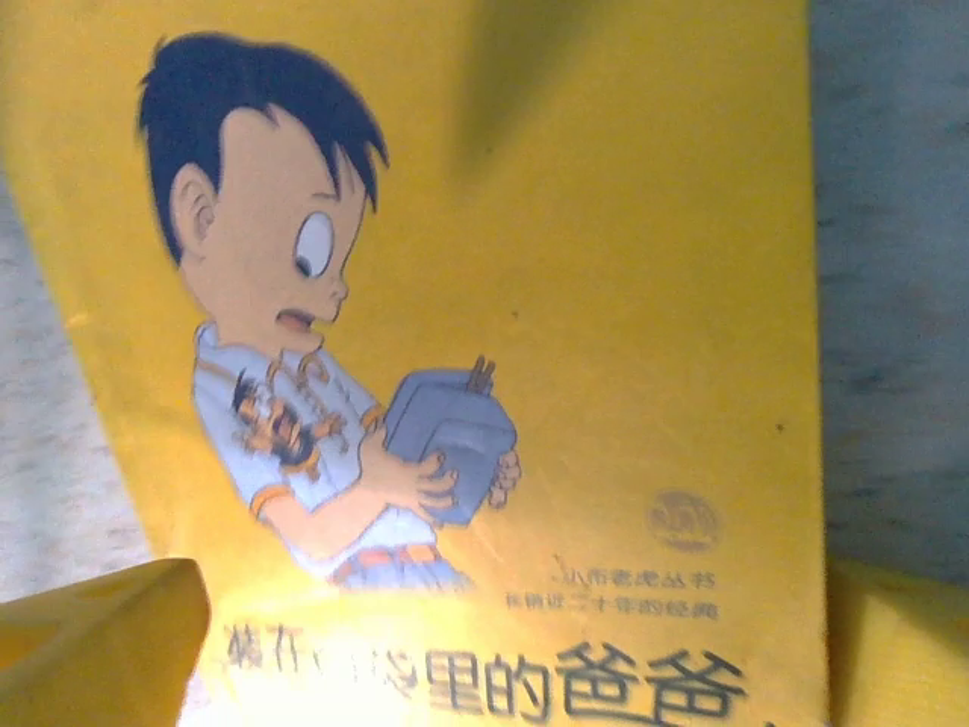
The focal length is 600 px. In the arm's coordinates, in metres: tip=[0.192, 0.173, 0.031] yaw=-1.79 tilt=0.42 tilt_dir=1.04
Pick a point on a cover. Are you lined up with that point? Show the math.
Cover: pixel (530, 303)
Spot straight below the gripper: (506, 572)
Gap right in the picture ≈ 0.002 m
Gap up in the picture ≈ 0.045 m
Picture right, in the arm's axes = (cos(yaw), sin(yaw)) = (cos(-1.79), sin(-1.79)) = (-0.217, -0.976)
Picture up, in the arm's axes = (-sin(yaw), cos(yaw)) = (0.976, -0.217)
Move = gap right × picture right + gap up × picture up = 0.002 × (-0.217, -0.976) + 0.045 × (0.976, -0.217) = (0.043, -0.012) m
New position = tip + move = (0.192, 0.173) + (0.043, -0.012) = (0.235, 0.161) m
Distance to move = √(0.043² + (-0.012)²) = 0.045 m
Lined up (within 0.02 m)? 0.045 ≥ 0.02, so no
